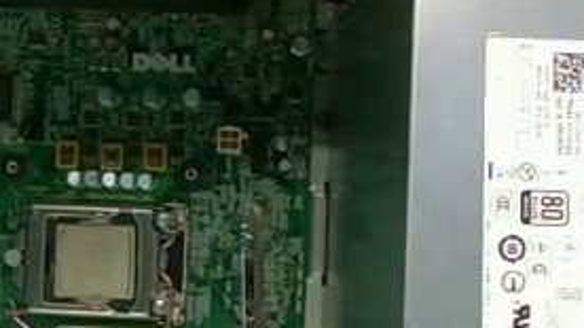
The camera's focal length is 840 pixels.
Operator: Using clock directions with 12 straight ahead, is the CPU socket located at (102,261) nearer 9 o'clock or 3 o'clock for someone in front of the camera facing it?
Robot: 3 o'clock.
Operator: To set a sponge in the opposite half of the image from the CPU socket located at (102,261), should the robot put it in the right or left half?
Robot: Right.
